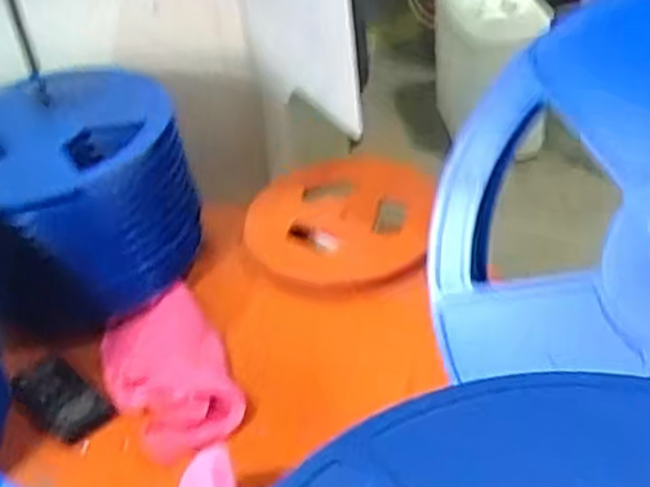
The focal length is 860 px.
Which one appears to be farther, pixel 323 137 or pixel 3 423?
pixel 323 137

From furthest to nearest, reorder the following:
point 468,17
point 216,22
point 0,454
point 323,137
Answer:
point 468,17, point 323,137, point 216,22, point 0,454

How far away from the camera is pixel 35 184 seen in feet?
3.248

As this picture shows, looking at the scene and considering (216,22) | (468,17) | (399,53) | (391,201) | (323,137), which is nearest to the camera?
(391,201)

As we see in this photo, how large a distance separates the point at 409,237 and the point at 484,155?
583 millimetres

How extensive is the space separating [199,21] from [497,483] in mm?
1113

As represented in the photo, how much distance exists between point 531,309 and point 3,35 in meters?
0.948

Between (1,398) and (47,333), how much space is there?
0.137 metres

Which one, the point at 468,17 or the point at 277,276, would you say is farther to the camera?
the point at 468,17

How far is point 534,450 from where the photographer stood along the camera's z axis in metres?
0.324

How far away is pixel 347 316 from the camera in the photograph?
3.508 feet

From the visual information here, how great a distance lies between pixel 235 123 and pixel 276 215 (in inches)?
17.86

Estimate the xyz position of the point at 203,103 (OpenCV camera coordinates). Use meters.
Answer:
(-0.216, -0.247, 1.522)

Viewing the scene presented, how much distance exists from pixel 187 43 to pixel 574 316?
987mm

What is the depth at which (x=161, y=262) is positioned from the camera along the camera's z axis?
1.095 meters

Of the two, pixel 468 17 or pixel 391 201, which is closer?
pixel 391 201

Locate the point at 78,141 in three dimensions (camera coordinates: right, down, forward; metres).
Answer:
(-0.298, -0.124, 1.037)

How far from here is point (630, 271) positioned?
1.565 feet

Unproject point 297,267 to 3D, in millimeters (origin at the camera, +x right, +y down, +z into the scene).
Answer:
(-35, 30, 1091)

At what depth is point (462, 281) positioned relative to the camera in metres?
0.547

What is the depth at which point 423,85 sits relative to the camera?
230.9cm

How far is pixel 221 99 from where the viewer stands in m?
1.508

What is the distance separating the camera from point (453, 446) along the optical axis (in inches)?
12.66
